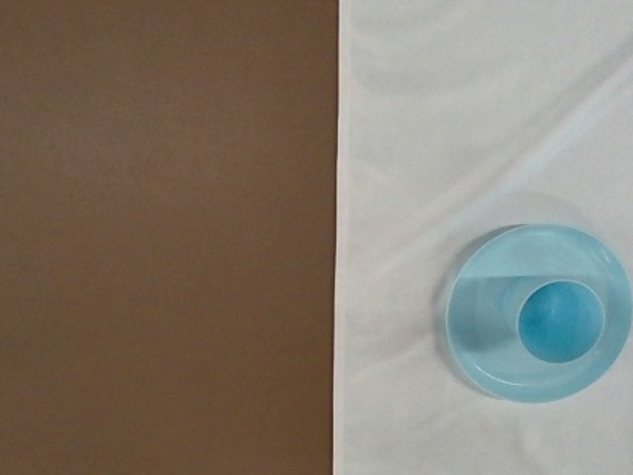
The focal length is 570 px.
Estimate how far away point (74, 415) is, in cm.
62.3
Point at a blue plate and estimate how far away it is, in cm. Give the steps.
Pixel: (534, 252)
Edge pixels: (447, 313), (632, 313)
Span in pixels = 632 − 447 = 185 px
Physical span ≈ 18.5 cm
Depth = focal length × physical span ÷ span in pixels = 570 × 18.5 ÷ 185 = 57.0 cm
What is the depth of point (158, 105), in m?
0.554
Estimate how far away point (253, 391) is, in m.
0.610
